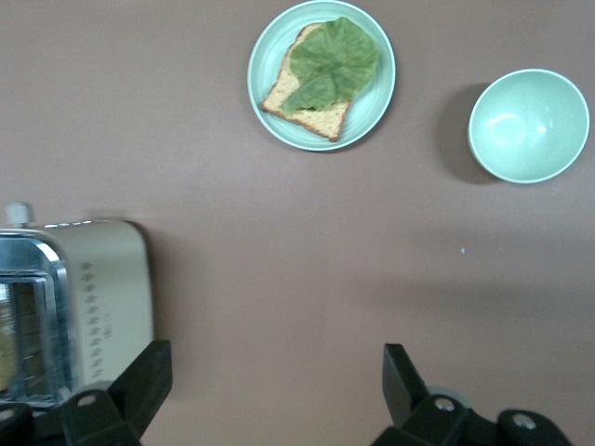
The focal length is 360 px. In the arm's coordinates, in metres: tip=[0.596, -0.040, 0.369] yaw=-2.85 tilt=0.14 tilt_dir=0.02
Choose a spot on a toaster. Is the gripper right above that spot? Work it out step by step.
Toaster: pixel (77, 307)
Spot straight below the gripper: (326, 255)
Error right in the image ≈ -0.272 m
Error up in the image ≈ -0.036 m
Image right, in the arm's axes = (cos(yaw), sin(yaw)) = (cos(-2.85), sin(-2.85)) = (-0.958, -0.287)
Image up, in the arm's axes = (-sin(yaw), cos(yaw)) = (0.287, -0.958)
Move = error right · image right + error up · image up = -0.272 · (-0.958, -0.287) + (-0.036) · (0.287, -0.958) = (0.250, 0.113) m
Target = tip + move = (0.596, -0.040) + (0.250, 0.113) = (0.846, 0.073) m
Length of the move = √(0.250² + 0.113²) = 0.274 m
Lined up (within 0.02 m)? 0.274 ≥ 0.02, so no
